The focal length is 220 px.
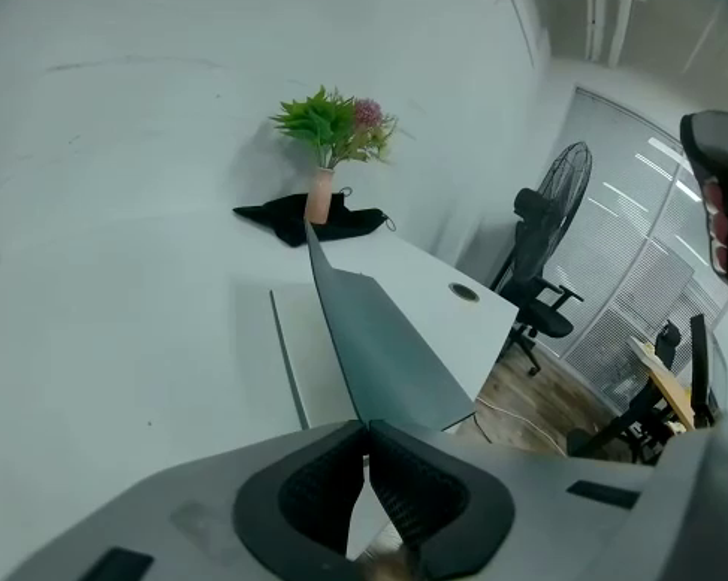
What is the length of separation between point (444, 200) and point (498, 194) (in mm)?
1027

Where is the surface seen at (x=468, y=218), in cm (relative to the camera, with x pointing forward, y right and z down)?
(161.8, 79.5, -55.8)

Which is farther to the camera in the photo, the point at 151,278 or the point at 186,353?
the point at 151,278

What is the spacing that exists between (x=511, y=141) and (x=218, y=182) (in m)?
1.986

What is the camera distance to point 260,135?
42.7 cm

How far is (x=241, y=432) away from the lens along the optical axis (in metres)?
0.121

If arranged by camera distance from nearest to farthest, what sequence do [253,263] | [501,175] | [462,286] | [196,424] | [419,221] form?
[196,424], [253,263], [462,286], [419,221], [501,175]

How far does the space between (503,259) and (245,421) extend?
235.0cm

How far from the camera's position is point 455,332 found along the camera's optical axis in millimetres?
295

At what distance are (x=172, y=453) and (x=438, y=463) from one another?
0.153 m

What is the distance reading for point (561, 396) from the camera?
1.356 m

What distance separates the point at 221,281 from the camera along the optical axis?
25.1cm

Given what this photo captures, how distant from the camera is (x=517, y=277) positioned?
1170mm

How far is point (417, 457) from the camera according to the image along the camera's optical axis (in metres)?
0.066

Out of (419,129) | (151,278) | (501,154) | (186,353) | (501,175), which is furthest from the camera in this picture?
(501,175)

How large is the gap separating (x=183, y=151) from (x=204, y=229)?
17.0 centimetres

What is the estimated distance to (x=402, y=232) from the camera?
3.519ft

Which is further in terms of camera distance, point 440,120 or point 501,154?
point 501,154

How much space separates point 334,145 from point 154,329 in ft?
1.561

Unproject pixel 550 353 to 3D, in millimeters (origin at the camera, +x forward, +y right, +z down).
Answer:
(1783, 1827, 576)

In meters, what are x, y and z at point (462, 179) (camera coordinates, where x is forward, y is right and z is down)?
(1.208, 0.572, -0.654)

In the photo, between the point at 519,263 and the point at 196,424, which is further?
the point at 519,263

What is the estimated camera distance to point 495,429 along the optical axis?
3.251 feet
